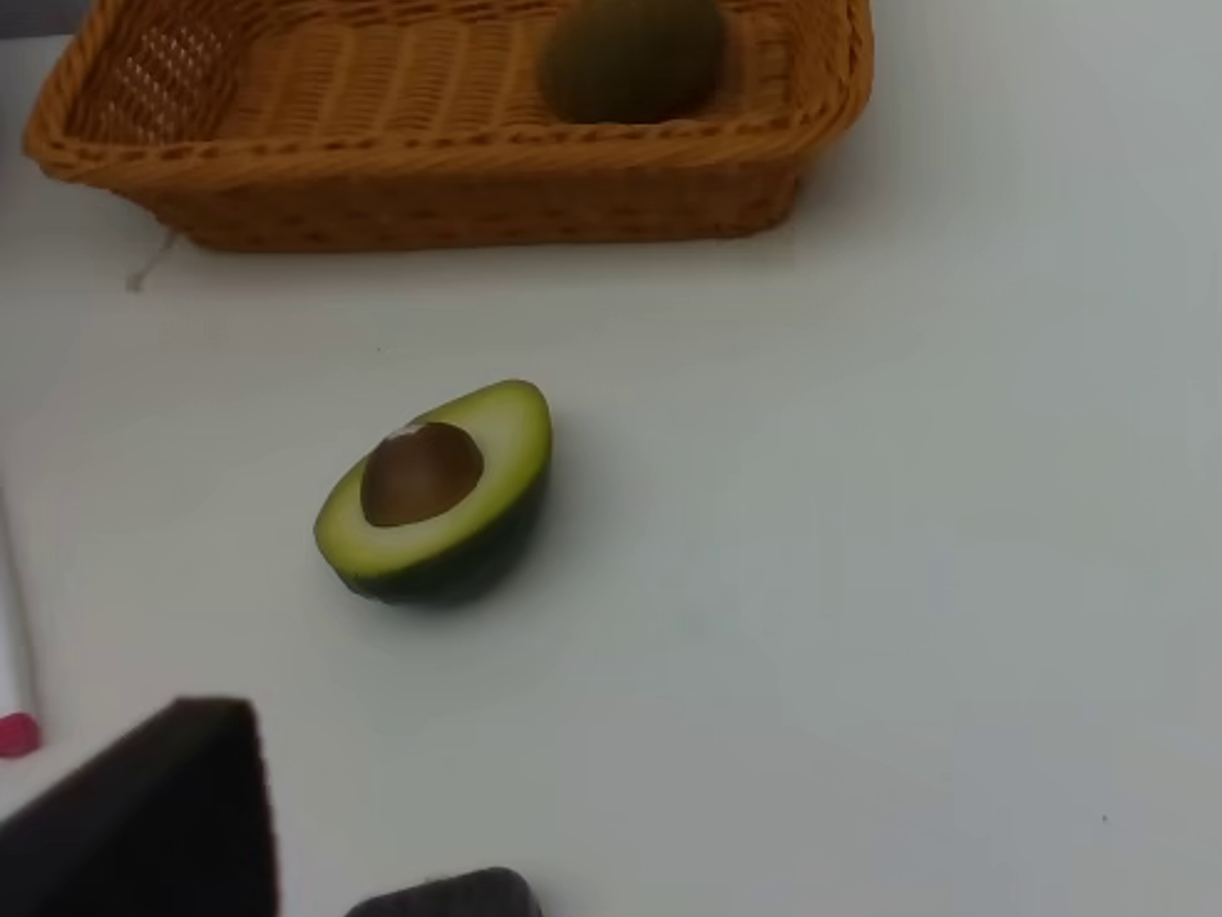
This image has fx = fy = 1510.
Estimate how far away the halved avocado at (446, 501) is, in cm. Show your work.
Real span: about 7.8 cm
Edges: (348, 587), (549, 414)
Span in pixels = sqrt((549 - 348)^2 + (587 - 414)^2) = 265 px
Distance = focal length * real span / span in pixels = 1510 * 7.8 / 265 = 44.4 cm
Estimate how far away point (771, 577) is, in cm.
45.6
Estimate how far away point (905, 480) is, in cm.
47.8
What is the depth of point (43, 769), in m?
0.428
